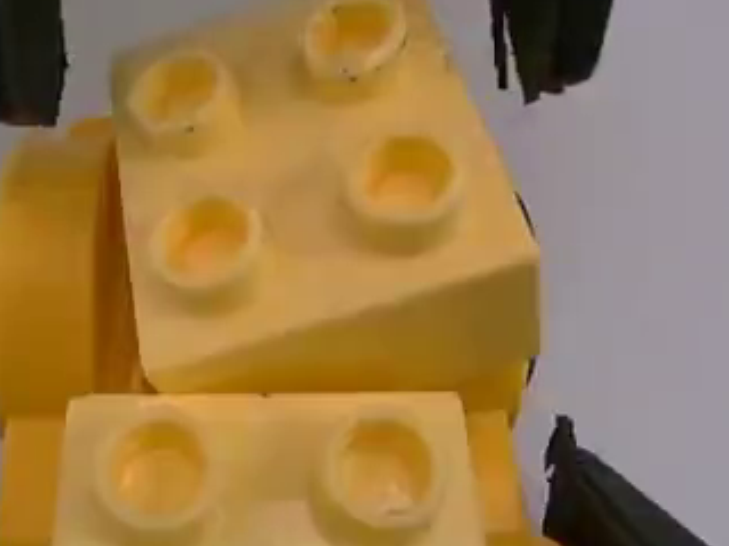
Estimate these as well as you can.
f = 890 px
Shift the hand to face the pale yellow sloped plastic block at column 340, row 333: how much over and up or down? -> right by 5 mm / up by 30 mm
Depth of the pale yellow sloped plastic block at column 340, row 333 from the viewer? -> 72 mm
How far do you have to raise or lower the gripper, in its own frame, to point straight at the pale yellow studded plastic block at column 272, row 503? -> up by 22 mm
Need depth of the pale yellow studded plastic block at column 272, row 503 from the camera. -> 66 mm
